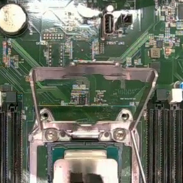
**Question:** Estimate depth: the spot at pixel (130,23). In centimetres, please.
**Answer:** 16.7 cm.

**Question:** From where this photo was taken, how far away is the socket located at (38,176)? In centimetres, please.
**Answer:** 16.6 cm.

**Question:** What distance is the spot at pixel (107,112) from the camera at? In centimetres, please.
**Answer:** 17.4 cm.

**Question:** Is the distance from the camera to the spot at pixel (90,97) smaller than the distance from the camera to the spot at pixel (0,99)?
**Answer:** No.

**Question:** i need the depth for the spot at pixel (68,126)
In centimetres, please.
**Answer:** 16.7 cm.

**Question:** How far is the spot at pixel (78,49) from where the picture was taken? In centimetres, please.
**Answer:** 17.2 cm.

**Question:** Need depth of the spot at pixel (151,165) from the camera. In centimetres, please.
**Answer:** 17.5 cm.

